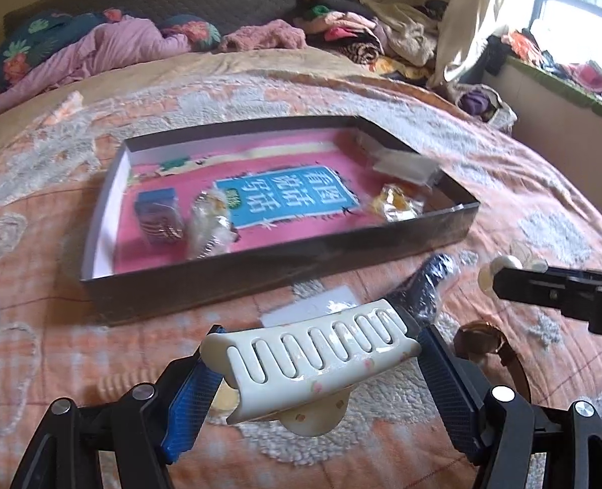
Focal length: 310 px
Operator: Between the spot at [355, 461] and the spot at [470, 80], what's closest to the camera?
Robot: the spot at [355, 461]
Operator: Between the spot at [187, 427] and the spot at [395, 327], what's closest to the camera?
Robot: the spot at [187, 427]
Operator: Between the spot at [72, 177] and the spot at [491, 57], what's closest to the camera?
Robot: the spot at [72, 177]
Operator: What's the depth to the spot at [504, 404]?
Robot: 6.0 centimeters
